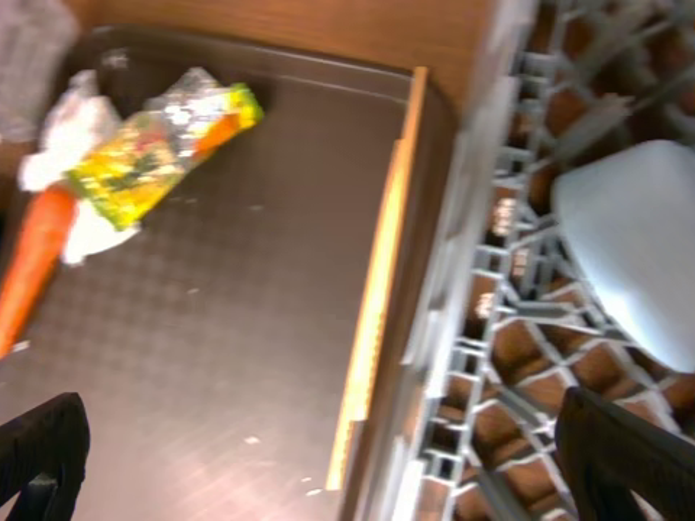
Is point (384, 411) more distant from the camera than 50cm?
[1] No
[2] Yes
[1] No
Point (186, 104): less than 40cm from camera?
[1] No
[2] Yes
[2] Yes
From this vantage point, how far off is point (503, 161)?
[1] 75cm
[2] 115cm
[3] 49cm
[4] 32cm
[4] 32cm
